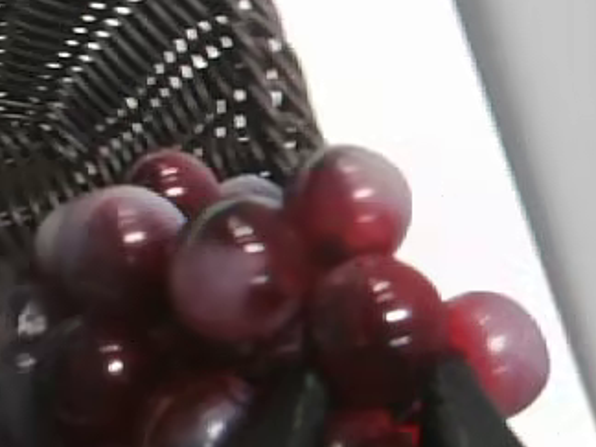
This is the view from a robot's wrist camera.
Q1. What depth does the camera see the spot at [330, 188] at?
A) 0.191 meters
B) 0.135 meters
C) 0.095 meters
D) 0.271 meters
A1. B

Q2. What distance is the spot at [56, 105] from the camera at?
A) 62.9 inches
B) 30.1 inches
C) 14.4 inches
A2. C

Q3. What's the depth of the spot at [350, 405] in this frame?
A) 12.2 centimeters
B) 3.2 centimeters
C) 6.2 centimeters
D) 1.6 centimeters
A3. A

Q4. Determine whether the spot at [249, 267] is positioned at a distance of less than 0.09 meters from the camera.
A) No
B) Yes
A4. A

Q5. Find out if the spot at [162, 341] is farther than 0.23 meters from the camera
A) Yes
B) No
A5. B

